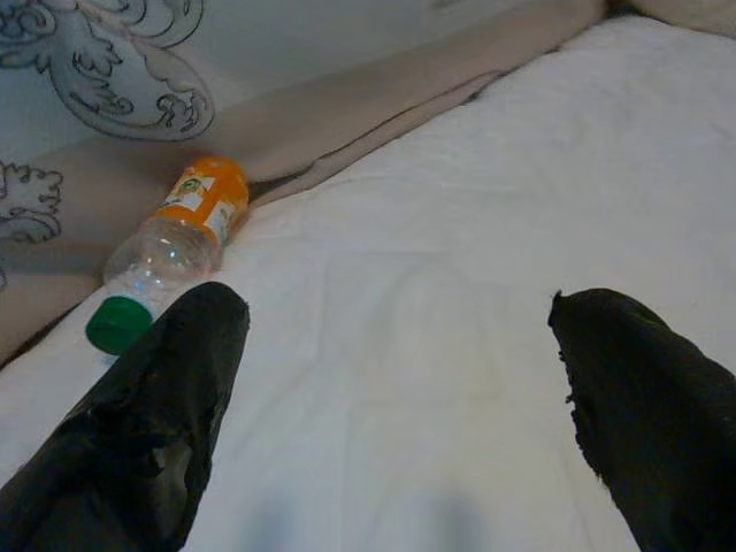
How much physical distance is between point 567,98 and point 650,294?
294 millimetres

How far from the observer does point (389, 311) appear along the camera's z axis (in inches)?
11.47

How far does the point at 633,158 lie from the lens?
1.370ft

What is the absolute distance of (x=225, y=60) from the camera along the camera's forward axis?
33.8cm

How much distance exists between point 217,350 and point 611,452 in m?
0.07

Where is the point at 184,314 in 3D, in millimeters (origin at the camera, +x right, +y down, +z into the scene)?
(-32, 7, 81)

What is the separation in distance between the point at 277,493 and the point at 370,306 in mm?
122

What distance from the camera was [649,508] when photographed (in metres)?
0.07

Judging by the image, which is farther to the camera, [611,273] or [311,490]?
[611,273]

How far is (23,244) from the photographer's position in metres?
0.29

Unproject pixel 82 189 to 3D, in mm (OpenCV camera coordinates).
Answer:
(-188, -56, 301)

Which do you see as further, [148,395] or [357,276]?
[357,276]

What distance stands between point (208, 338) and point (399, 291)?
0.746ft

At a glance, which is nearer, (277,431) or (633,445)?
(633,445)

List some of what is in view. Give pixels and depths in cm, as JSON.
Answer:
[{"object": "bottle", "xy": [173, 247], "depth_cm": 28.2}]

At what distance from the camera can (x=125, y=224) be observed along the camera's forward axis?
332mm

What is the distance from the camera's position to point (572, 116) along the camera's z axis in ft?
1.55

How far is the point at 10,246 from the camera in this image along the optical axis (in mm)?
282
